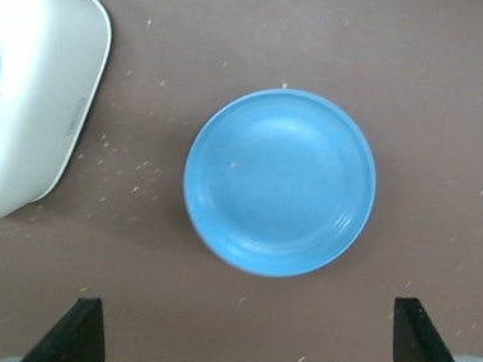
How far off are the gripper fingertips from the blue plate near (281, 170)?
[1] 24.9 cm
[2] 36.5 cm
[2] 36.5 cm
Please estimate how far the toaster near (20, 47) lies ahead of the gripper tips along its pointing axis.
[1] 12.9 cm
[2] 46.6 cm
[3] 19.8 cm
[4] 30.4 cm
[3] 19.8 cm
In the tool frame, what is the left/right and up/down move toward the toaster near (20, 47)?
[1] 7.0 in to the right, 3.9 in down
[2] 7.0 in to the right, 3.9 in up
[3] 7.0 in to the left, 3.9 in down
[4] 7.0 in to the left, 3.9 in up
[4] 7.0 in to the left, 3.9 in up
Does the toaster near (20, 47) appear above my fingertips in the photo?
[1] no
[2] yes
[2] yes
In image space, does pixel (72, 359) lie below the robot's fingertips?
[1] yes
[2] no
[1] yes
